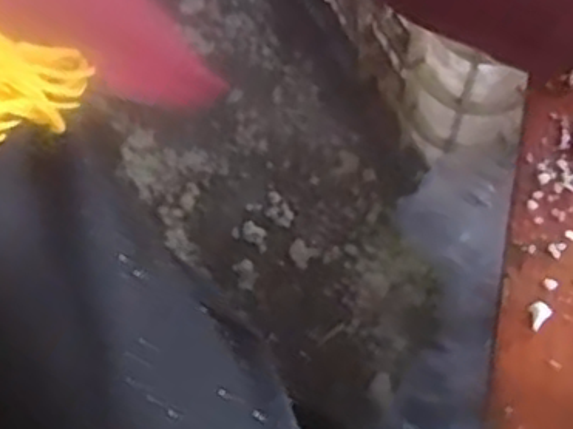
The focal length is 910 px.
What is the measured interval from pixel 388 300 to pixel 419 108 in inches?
6.02

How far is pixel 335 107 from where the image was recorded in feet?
2.38

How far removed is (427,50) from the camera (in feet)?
1.77

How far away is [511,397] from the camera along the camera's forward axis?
1.021 feet

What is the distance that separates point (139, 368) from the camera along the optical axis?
0.23 metres

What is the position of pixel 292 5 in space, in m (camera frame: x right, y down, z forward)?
(0.006, -0.171, 0.750)

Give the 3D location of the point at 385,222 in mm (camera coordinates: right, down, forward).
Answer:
(76, 7, 697)

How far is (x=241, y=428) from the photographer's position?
235 mm

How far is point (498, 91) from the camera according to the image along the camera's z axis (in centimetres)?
53.2

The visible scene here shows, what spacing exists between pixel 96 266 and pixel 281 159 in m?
0.47

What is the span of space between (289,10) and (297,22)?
13 mm

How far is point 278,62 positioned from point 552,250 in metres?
0.45

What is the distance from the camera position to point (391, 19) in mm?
564

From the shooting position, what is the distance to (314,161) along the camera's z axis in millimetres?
714

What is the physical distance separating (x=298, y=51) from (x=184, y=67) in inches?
3.70

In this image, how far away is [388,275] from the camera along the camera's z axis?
68.5cm

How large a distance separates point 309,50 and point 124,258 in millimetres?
505

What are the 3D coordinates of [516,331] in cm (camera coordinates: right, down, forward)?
(8.1, 4.1, 31.7)
